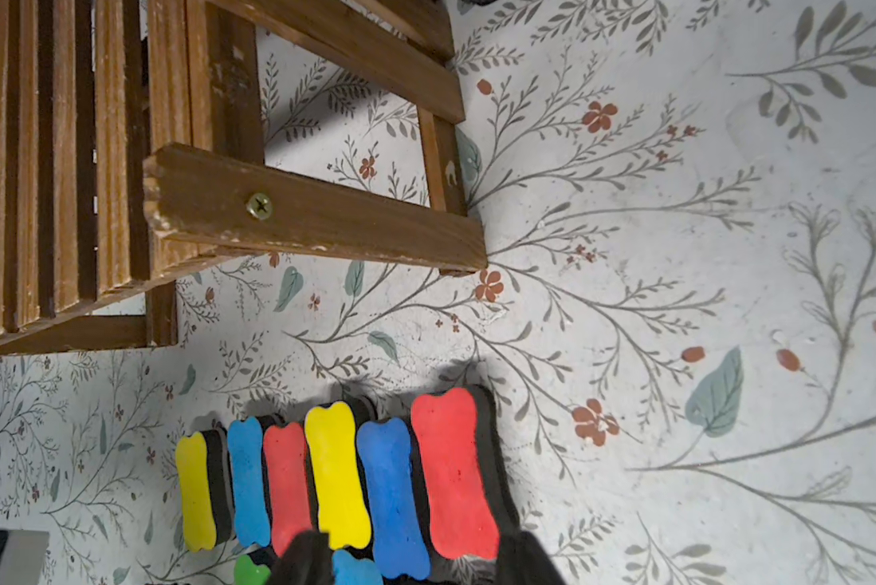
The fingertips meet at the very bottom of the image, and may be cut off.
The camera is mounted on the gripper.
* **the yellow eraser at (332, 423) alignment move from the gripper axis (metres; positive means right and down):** (-0.05, 0.13)
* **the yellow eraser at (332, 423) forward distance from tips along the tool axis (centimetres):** 17
